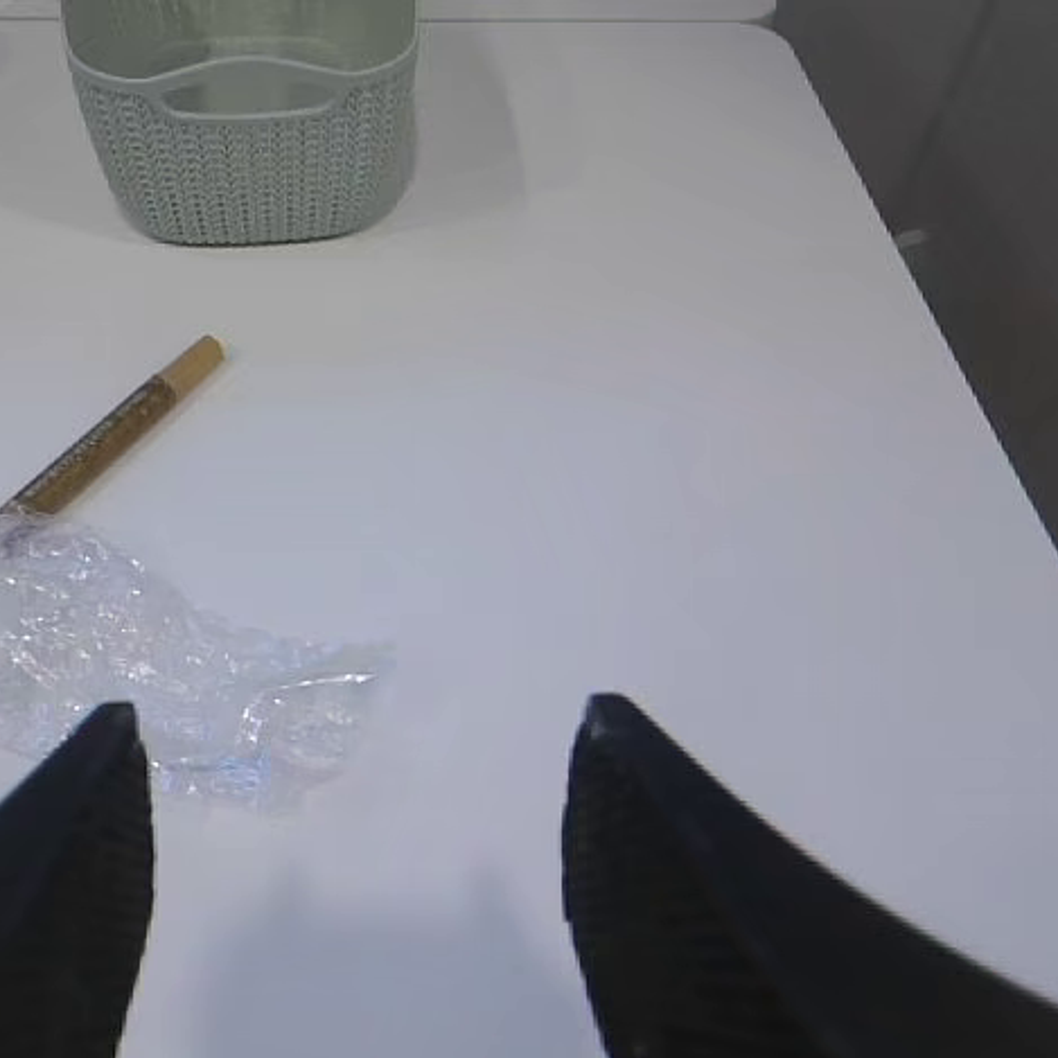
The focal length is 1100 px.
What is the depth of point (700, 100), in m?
0.605
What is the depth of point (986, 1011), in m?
0.065
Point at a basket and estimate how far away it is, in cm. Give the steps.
Pixel: (244, 116)
Edge pixels: (86, 122), (413, 122)
Size in the image = 413 - 86 = 327 px
Real size ~ 14.1 cm
Depth = focal length * real size / size in the image = 1100 * 14.1 / 327 = 47.4 cm
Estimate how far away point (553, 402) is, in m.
0.465
